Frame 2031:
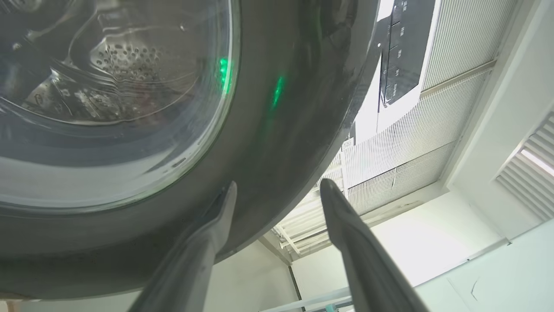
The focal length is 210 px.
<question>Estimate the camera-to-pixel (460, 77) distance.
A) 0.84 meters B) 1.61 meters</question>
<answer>B</answer>
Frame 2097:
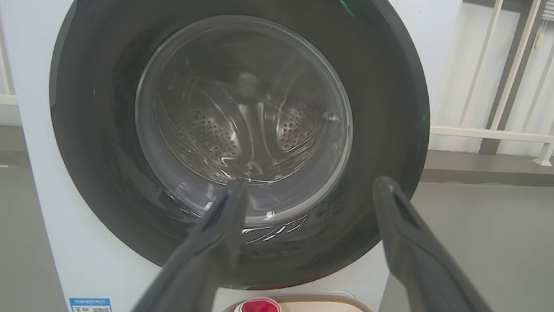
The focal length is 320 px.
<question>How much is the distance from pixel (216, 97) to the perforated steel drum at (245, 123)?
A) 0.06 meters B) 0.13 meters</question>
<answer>A</answer>
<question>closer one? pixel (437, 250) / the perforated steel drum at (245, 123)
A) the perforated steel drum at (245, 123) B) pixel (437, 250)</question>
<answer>B</answer>
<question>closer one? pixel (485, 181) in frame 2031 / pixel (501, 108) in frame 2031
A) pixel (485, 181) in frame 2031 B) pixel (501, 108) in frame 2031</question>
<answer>B</answer>
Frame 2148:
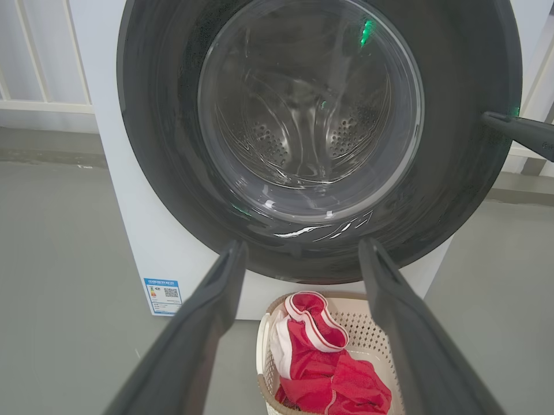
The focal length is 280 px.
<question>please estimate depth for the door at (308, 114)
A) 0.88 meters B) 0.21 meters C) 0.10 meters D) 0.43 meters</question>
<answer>D</answer>
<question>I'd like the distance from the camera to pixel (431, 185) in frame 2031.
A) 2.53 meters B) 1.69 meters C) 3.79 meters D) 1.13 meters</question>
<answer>A</answer>
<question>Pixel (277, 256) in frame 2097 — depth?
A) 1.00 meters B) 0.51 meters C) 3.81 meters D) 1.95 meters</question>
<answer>B</answer>
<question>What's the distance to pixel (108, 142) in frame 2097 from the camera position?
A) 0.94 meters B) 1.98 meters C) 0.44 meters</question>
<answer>C</answer>
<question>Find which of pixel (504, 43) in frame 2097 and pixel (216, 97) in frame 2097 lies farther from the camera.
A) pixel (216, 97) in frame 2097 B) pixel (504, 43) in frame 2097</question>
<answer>B</answer>
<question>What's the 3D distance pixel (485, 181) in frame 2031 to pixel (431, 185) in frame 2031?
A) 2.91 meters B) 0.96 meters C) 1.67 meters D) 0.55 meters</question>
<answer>D</answer>
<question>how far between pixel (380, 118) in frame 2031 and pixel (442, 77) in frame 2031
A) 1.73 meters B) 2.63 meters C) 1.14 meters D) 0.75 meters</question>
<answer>A</answer>
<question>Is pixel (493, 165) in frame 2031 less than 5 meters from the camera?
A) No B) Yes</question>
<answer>B</answer>
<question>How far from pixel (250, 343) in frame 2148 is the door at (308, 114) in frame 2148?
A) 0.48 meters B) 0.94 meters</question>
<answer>A</answer>
